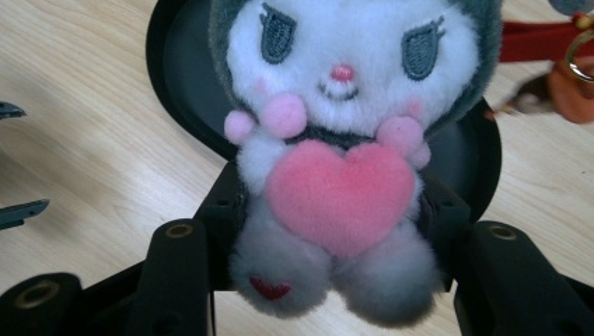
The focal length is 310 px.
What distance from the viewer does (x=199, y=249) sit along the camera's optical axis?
0.065m

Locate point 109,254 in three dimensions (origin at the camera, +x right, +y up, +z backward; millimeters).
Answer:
(-162, -75, -263)

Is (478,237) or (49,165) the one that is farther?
(49,165)

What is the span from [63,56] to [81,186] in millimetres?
115

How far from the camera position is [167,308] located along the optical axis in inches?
1.93

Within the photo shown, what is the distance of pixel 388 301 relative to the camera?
0.212 ft

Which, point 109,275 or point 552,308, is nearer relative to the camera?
point 552,308

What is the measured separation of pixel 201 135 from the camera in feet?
0.834

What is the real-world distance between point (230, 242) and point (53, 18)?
1.007ft

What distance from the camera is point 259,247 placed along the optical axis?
72 millimetres

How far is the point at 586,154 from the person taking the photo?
25.9cm

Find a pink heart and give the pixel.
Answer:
(336, 174)

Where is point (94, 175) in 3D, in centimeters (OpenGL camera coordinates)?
(-17.6, -0.7, -26.3)

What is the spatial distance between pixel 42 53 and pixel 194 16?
13.7 cm

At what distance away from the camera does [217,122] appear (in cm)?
26.0

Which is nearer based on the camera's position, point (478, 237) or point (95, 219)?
point (478, 237)

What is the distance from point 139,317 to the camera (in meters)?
0.048

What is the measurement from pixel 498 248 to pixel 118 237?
0.931 ft
